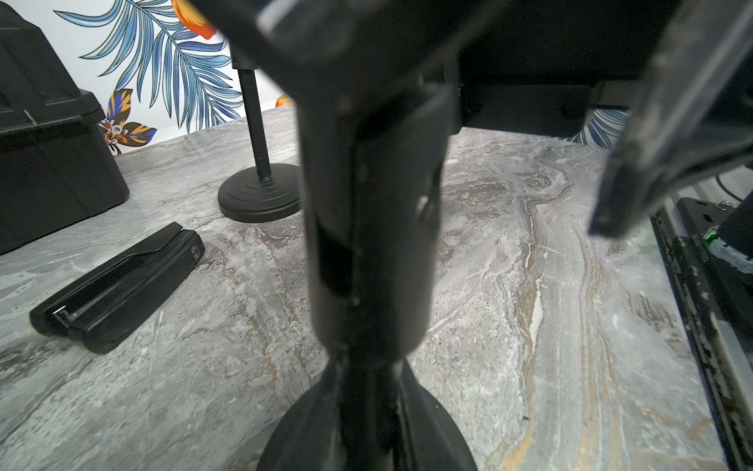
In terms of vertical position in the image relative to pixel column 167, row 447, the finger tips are further up.
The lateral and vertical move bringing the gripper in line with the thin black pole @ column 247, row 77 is 125 mm to the left and 90 mm up.
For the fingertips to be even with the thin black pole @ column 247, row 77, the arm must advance 238 mm.
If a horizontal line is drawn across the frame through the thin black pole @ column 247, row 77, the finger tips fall below it.
